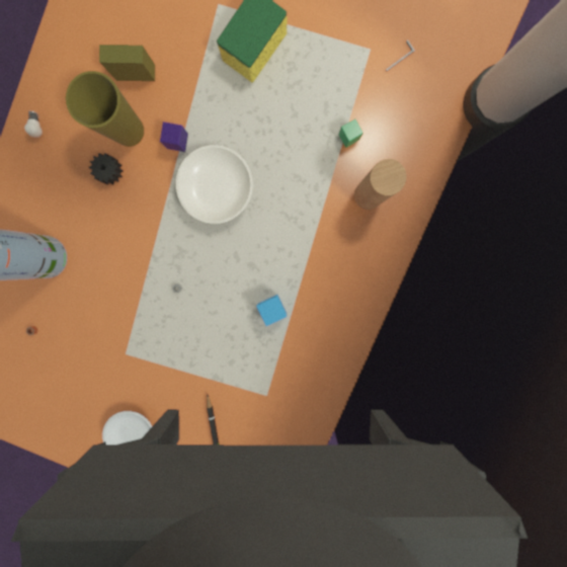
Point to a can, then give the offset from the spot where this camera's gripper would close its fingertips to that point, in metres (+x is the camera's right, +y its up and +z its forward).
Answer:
(30, 256), offset (-0.332, 0.102, 0.237)

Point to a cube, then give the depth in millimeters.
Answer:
(350, 133), 393 millimeters

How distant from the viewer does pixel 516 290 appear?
0.463 metres

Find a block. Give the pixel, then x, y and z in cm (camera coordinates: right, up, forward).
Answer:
[271, 310], at (-1.7, -3.9, 39.9)

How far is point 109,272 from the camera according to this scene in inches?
17.11

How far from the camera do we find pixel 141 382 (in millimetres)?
444

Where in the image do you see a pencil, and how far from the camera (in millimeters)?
(212,421), 435 millimeters

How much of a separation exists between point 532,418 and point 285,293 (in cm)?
36.3

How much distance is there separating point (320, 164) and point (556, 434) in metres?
0.453

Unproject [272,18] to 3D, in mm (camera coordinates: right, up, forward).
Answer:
(-14, 355, 373)

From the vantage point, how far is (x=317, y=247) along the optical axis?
16.83 inches

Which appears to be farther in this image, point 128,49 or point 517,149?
point 517,149

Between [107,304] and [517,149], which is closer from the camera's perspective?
[107,304]

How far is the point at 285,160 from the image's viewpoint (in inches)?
16.53

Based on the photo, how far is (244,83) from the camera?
1.359 ft

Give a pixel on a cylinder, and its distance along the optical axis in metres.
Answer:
(380, 183), 0.339 metres

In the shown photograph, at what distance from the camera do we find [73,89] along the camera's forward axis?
347 mm

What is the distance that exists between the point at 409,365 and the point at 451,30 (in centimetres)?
63.2

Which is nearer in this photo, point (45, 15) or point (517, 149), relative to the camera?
point (45, 15)

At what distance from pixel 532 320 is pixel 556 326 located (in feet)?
0.125

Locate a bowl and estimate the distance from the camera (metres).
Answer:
(214,184), 0.419 metres

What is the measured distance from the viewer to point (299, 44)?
1.345ft

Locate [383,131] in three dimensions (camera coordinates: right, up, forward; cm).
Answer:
(14.9, 22.8, 41.6)
